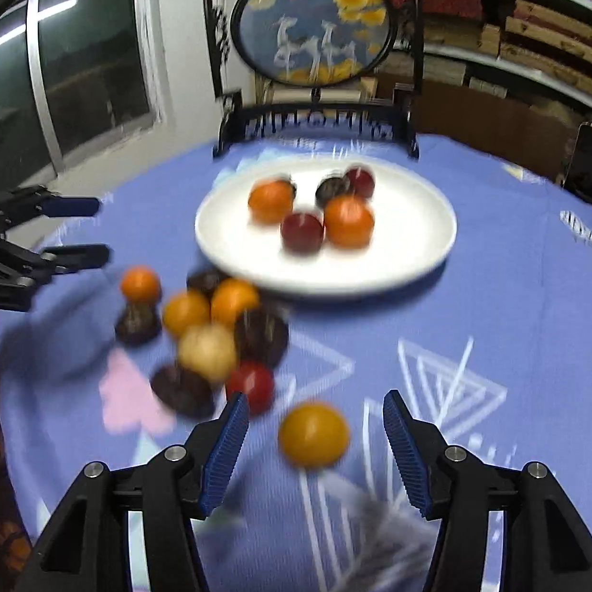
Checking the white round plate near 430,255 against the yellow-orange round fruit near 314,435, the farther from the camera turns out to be the white round plate.
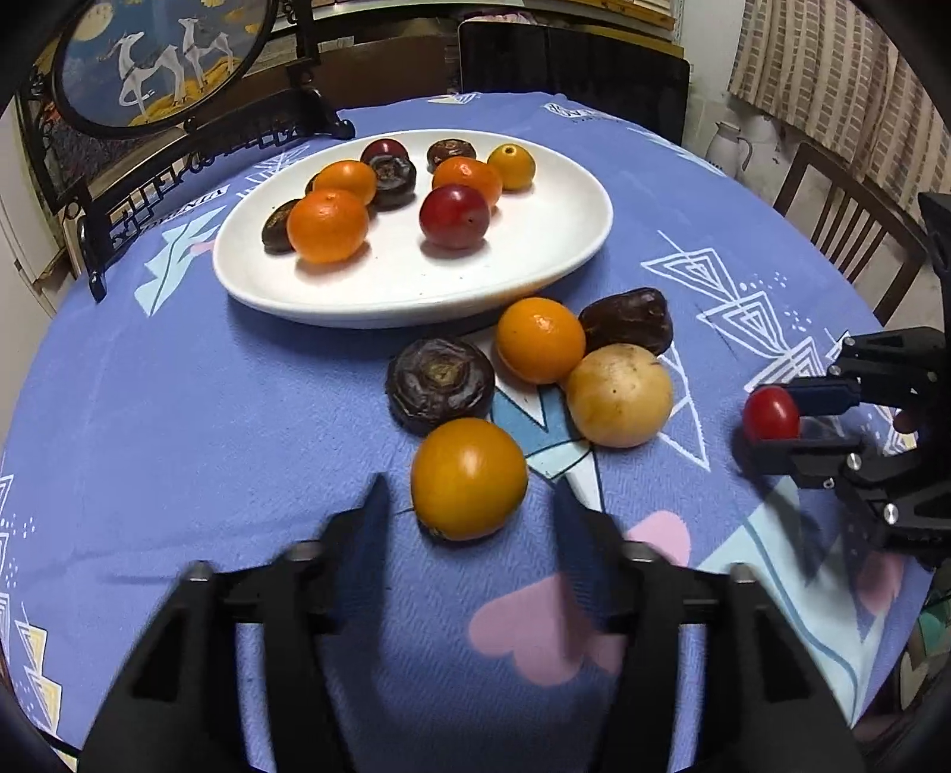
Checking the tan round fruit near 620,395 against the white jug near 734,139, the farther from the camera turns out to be the white jug.
